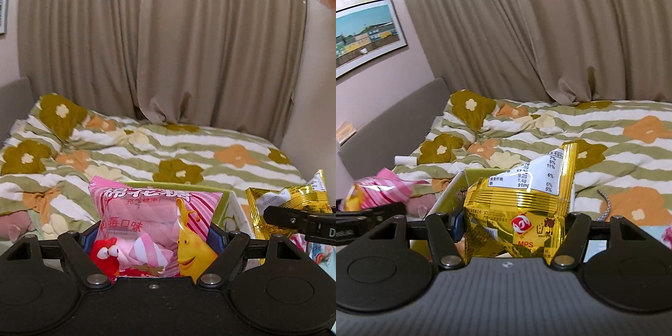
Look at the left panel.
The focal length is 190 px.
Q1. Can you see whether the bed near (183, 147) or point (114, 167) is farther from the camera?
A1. bed near (183, 147)

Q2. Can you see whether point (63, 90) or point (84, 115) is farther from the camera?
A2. point (63, 90)

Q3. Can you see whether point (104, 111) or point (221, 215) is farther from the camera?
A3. point (104, 111)

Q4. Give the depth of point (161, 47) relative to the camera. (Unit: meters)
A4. 1.07

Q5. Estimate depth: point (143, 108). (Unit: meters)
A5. 1.23

